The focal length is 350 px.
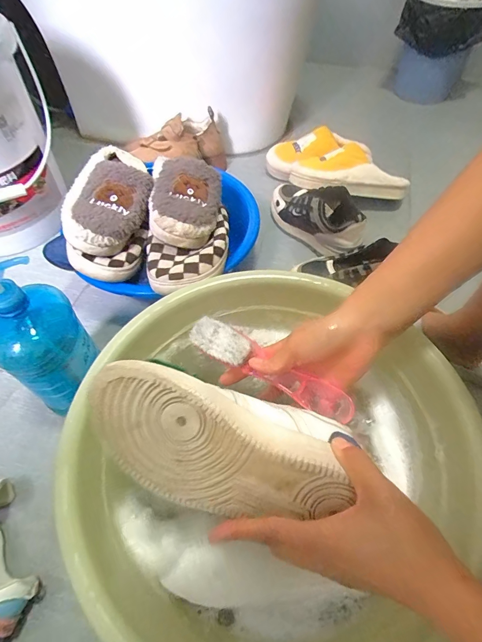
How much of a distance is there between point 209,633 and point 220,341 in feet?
0.865

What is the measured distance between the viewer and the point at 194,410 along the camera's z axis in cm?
26.3

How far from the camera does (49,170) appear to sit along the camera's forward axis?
2.214 feet

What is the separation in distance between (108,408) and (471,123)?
1.307 meters

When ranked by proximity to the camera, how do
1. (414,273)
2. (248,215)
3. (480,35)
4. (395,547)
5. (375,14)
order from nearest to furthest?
(395,547)
(414,273)
(248,215)
(480,35)
(375,14)

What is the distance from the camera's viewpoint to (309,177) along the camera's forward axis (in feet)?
2.398

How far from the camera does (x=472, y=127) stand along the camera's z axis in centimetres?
106.1

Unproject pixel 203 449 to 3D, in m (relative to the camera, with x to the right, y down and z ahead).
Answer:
(-0.029, 0.099, 0.267)

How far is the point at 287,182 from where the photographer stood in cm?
80.2

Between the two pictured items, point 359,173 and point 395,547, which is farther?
point 359,173

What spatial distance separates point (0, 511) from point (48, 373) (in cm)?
19.3

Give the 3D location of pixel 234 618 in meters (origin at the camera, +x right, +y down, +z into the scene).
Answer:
(-0.006, 0.275, 0.322)

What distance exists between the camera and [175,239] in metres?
0.505

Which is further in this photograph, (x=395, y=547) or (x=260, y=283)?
(x=260, y=283)

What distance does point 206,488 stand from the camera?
27.1 centimetres

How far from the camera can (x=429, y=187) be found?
1.117 meters

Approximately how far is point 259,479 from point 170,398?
9.2 cm

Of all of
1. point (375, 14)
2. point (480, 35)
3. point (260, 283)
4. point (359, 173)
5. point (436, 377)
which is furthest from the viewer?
point (375, 14)

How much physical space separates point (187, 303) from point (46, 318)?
174 mm

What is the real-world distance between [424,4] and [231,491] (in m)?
1.206

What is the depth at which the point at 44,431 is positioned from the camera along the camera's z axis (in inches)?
19.85

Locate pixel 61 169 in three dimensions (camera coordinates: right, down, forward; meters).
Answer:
(-0.364, -0.307, 0.707)

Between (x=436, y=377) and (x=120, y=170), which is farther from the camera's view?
(x=120, y=170)
